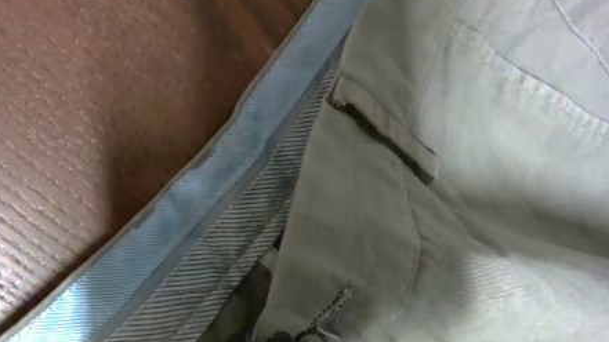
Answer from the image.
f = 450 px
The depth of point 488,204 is 21 cm.
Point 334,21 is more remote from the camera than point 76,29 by 4 cm.
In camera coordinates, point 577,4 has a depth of 23 cm.
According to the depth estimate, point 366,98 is 18 cm from the camera.
